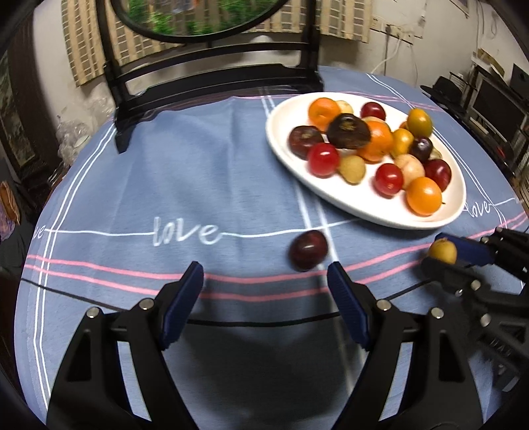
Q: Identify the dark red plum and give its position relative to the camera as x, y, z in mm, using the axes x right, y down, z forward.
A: (29, 27, 130)
